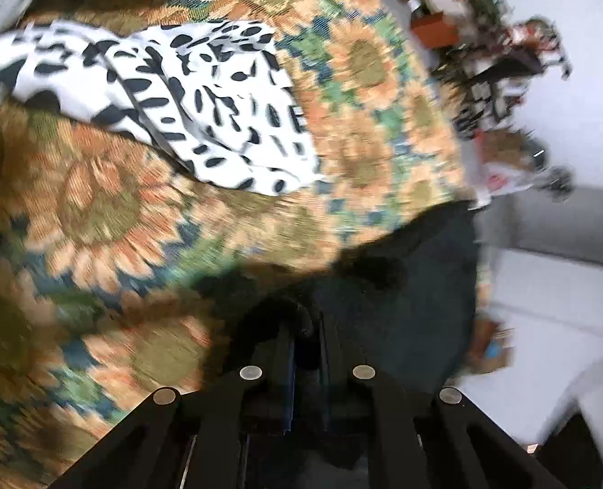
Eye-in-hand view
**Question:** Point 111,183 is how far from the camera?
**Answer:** It's 9.8 centimetres away.

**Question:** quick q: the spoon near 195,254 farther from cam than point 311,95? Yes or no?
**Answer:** I'd need a view that shows the spoon, and this one doesn't.

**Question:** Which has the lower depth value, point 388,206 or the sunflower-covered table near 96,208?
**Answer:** The sunflower-covered table near 96,208 is closest.

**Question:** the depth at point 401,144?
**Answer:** The camera is 21.7 centimetres from point 401,144.

